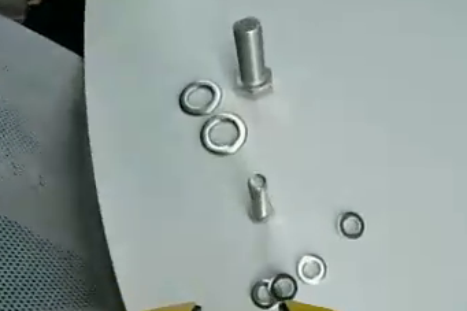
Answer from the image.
Query: If the silver washer seen at (222, 148) and the small washer seen at (310, 265) were packed in a box in reverse order from how the photo shows them, which side would the silver washer seen at (222, 148) be on, left or right?
Result: right
Query: If the wrist camera rolled 180 degrees about its lens axis, on which side of the small washer seen at (310, 265) would the silver washer seen at (222, 148) appear, right or left?
Result: right
